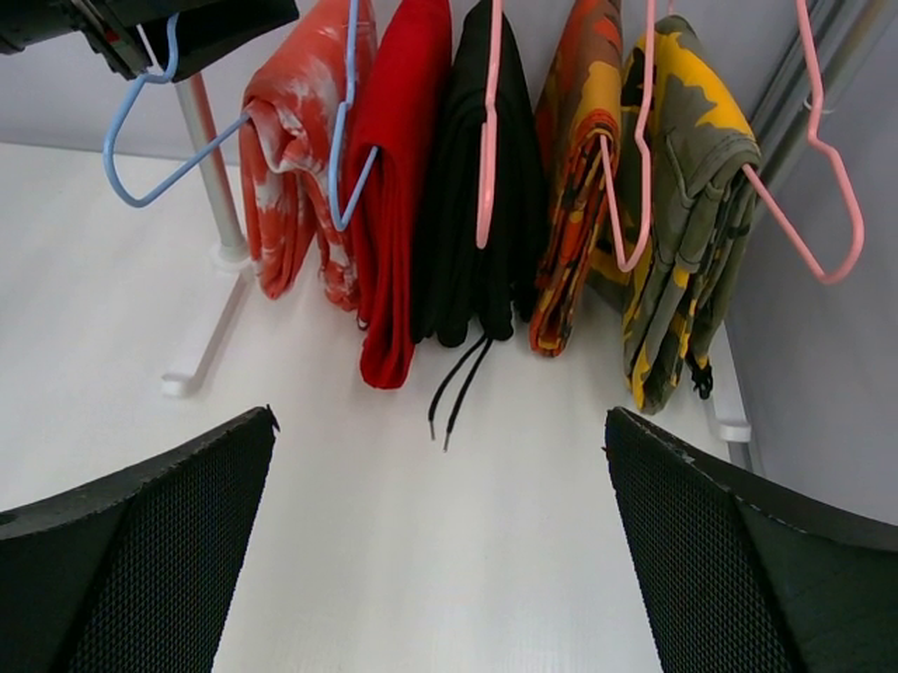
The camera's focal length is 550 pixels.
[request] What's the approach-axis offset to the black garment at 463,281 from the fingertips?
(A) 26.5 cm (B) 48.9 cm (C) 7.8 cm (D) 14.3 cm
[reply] (A) 26.5 cm
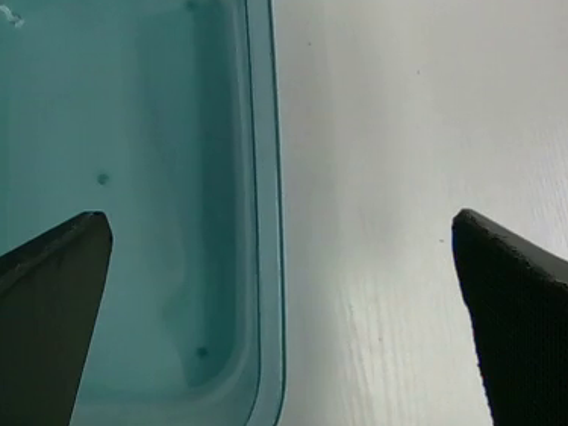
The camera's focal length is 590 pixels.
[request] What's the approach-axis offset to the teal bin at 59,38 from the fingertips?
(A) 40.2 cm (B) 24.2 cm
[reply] (B) 24.2 cm
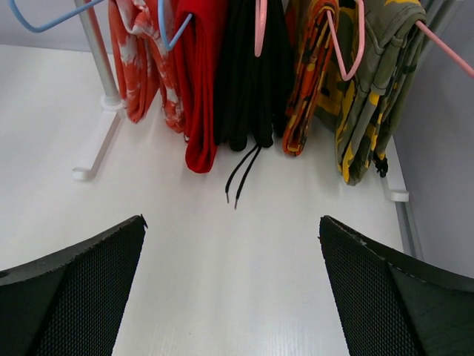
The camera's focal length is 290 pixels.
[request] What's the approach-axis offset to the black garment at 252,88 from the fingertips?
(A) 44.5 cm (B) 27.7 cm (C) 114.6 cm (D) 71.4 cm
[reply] (B) 27.7 cm
